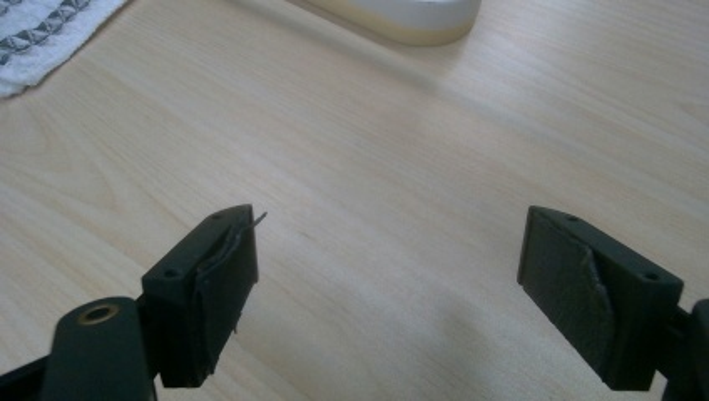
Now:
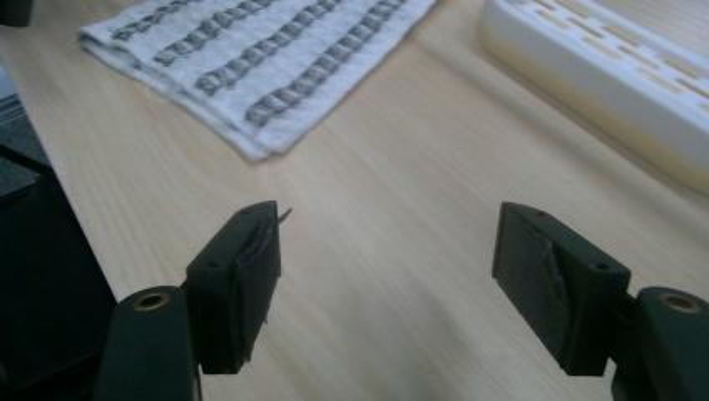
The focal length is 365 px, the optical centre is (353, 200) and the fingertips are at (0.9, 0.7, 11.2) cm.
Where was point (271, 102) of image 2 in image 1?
[14, 42]
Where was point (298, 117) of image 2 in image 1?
[47, 53]
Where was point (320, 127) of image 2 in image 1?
[74, 59]
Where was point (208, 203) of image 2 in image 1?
out of view
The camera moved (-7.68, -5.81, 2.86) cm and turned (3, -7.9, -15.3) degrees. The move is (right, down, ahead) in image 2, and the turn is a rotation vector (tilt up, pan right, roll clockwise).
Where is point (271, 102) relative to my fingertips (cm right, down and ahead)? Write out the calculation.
In image 1: (14, 42)
Lens distortion: small
Without the rotation = (14, 42) rotated by (-3, 7.9, 15.3) degrees = (146, 11)
Shift in x = 146 - 271 = -125 px
Pixels from centre = 146 - 353 = -207 px
Depth = (focal length * move right - pixels from centre * move ahead) / shift = (365 * (-7.68) - (-207) * 2.86) / (-125) = (-2803.2 - (-592.02)) / (-125) = -2211.18 / (-125) = 17.7 cm
Right of the camera = (x - centre x) * depth / focal length = (271 - 353) * 17.7 / 365 = -4.0 cm
Down from the camera = (y - centre y) * depth / focal length = (102 - 200) * 17.7 / 365 = -4.8 cm
From the fingertips = (right, down, depth) - fingertips = (-4.0, -4.8, 17.7) - (0.9, 0.7, 11.2) = (-4.9, -5.5, 6.5) cm
Between the fingers? no
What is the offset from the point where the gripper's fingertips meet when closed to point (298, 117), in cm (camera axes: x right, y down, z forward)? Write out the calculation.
In image 1: (47, 53)
Lens distortion: small
Without the rotation = (47, 53) rotated by (-3, 7.9, 15.3) degrees = (169, 26)
Shift in x = 169 - 298 = -129 px
Pixels from centre = 169 - 353 = -184 px
Depth = (focal length * move right - pixels from centre * move ahead) / shift = (365 * (-7.68) - (-184) * 2.86) / (-129) = (-2803.2 - (-526.24)) / (-129) = -2276.96 / (-129) = 17.7 cm
Right of the camera = (x - centre x) * depth / focal length = (298 - 353) * 17.7 / 365 = -2.7 cm
Down from the camera = (y - centre y) * depth / focal length = (117 - 200) * 17.7 / 365 = -4.0 cm
From the fingertips = (right, down, depth) - fingertips = (-2.7, -4.0, 17.7) - (0.9, 0.7, 11.2) = (-3.6, -4.7, 6.5) cm
Between the fingers? no
